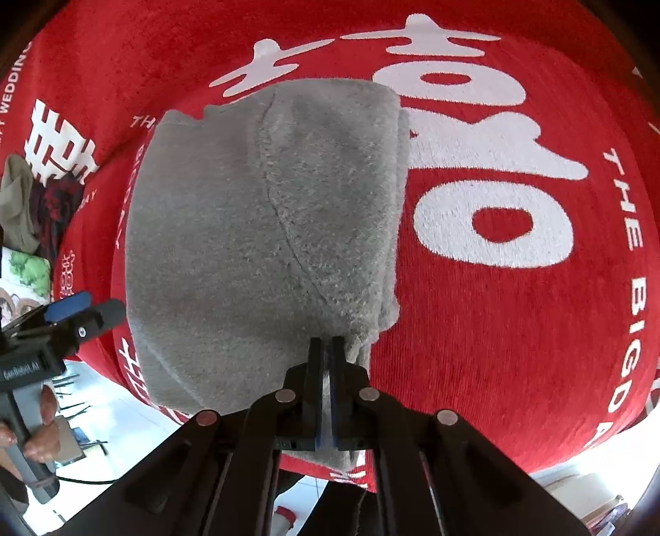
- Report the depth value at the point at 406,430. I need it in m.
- Approx. 0.062 metres.
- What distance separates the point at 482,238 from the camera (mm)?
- Approx. 148 millimetres.
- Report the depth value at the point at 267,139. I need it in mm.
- Approx. 147 millimetres.
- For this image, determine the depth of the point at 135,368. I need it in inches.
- Approx. 10.5 inches.
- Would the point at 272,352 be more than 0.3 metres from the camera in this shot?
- No.
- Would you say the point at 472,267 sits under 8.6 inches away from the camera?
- Yes.
